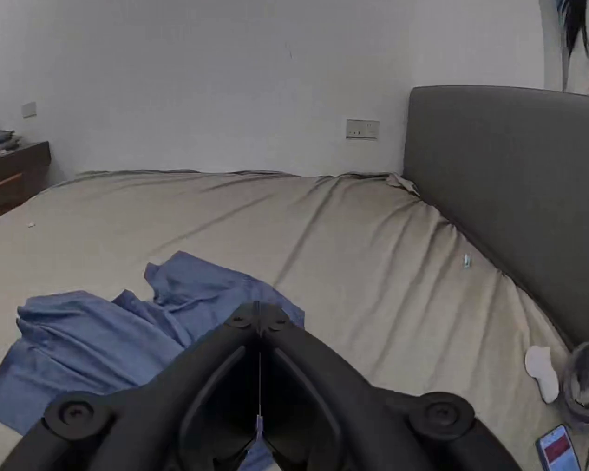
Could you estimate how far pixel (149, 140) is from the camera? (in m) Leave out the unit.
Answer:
1.239
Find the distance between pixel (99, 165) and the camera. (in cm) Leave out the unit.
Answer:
128.1
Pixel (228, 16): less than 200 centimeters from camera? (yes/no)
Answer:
Yes
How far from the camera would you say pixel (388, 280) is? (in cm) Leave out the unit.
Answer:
60.6
